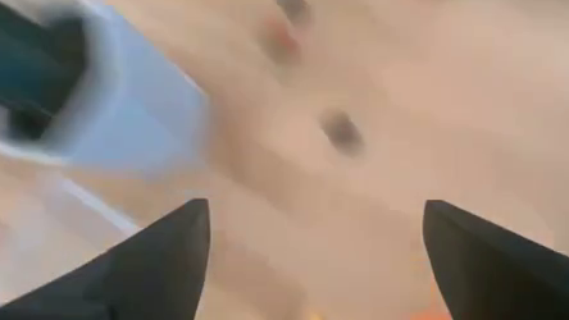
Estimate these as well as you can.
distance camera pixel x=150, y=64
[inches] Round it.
About 13 inches
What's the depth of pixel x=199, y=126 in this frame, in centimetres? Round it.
About 41 centimetres
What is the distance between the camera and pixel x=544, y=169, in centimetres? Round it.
About 30 centimetres
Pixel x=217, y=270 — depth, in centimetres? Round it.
About 39 centimetres
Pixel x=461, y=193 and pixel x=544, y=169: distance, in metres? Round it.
About 0.06 metres
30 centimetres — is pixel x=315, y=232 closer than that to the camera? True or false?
False
